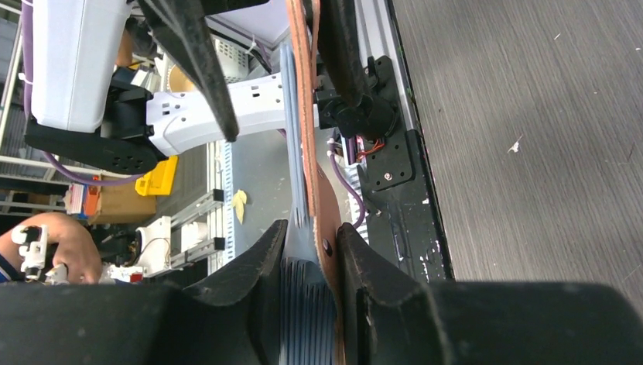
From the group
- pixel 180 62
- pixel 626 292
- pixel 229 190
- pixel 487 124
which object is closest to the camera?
pixel 180 62

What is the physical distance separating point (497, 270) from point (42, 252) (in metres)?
1.003

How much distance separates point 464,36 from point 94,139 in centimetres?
44.7

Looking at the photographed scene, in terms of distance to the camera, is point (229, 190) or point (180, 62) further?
point (229, 190)

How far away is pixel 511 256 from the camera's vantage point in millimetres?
351

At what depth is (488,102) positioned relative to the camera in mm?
392

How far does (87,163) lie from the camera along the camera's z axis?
35.5 cm

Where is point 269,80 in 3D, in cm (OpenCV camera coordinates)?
(-5.9, -11.6, 38.2)

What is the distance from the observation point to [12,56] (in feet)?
9.807

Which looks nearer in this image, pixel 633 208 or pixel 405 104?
pixel 633 208

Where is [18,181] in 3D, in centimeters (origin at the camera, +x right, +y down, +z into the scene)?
(-284.3, -0.8, 308.6)

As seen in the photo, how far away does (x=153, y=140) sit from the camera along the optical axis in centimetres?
37.1

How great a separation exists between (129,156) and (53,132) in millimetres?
73

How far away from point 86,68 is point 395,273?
0.309 metres

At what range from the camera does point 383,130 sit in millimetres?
458

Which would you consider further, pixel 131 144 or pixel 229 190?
pixel 229 190

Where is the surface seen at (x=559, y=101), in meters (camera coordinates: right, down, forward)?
(0.243, -0.082, 0.341)

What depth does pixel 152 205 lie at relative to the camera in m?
3.351

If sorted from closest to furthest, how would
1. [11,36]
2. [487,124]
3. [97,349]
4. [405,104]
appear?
[97,349] < [487,124] < [405,104] < [11,36]

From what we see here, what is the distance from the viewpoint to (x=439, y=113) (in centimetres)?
43.5

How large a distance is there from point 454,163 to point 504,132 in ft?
0.210

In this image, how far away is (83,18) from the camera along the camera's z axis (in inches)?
9.36

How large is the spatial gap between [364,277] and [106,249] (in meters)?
1.043
